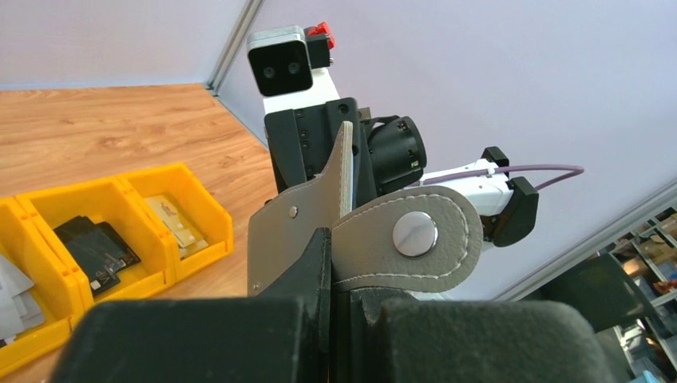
Q1. Compare the spot at (318, 137) with the spot at (466, 55): which one is closer to the camera? Answer in a sentence.
A1. The spot at (318, 137) is closer to the camera.

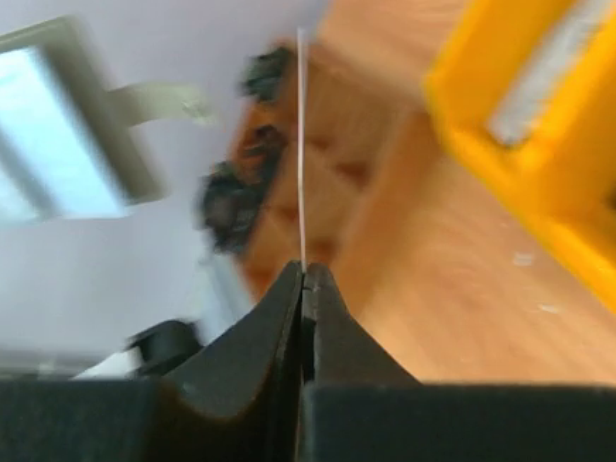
Q2. Compare the spot at (74, 392) with the spot at (499, 174): which one is closer to the camera? Answer in a sentence.
A2. The spot at (74, 392) is closer to the camera.

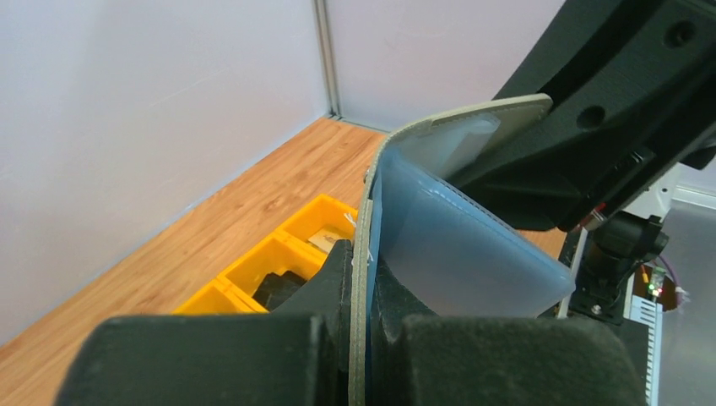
Q3. Compare the spot at (90, 101) with the spot at (173, 79): which one is closer to the camera? Answer in a sentence.
A3. The spot at (90, 101) is closer to the camera.

